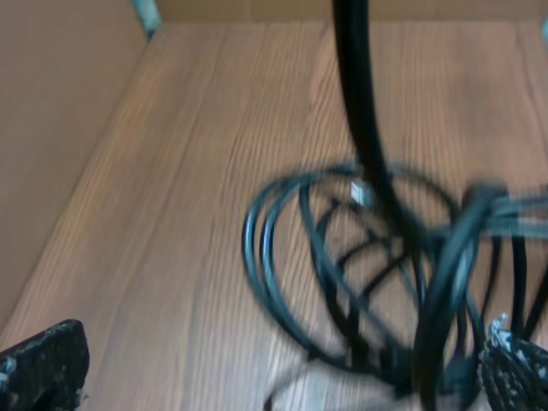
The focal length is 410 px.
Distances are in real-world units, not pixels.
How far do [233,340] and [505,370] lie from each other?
1.537ft

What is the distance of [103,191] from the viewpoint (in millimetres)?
686

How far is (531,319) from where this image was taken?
47.7cm

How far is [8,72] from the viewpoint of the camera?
55.9cm

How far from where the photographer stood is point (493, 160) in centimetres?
61.0

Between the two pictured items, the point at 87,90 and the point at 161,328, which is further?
the point at 87,90

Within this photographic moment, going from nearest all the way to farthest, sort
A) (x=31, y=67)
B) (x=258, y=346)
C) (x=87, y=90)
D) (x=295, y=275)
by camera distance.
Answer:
(x=258, y=346) < (x=295, y=275) < (x=31, y=67) < (x=87, y=90)

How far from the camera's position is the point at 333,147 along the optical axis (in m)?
0.67

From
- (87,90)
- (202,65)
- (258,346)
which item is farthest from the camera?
(202,65)

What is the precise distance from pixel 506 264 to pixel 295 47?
565 mm

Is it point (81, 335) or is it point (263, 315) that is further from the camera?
point (263, 315)

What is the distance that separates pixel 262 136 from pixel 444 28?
1.451 ft

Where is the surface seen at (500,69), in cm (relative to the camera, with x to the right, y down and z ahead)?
(41.1, -24.8, 71.1)

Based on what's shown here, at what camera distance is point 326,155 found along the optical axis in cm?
66.0

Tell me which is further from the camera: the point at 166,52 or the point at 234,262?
the point at 166,52

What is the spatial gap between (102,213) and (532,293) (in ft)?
2.08

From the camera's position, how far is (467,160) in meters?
0.62

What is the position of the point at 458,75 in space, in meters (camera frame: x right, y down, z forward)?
(0.337, -0.237, 0.717)

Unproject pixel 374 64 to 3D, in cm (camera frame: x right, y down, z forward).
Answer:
(19.2, -27.0, 76.1)

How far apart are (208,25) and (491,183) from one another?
675mm

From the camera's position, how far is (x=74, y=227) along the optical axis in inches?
25.78

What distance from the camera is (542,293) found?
0.48 m

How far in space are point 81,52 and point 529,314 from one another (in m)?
0.78
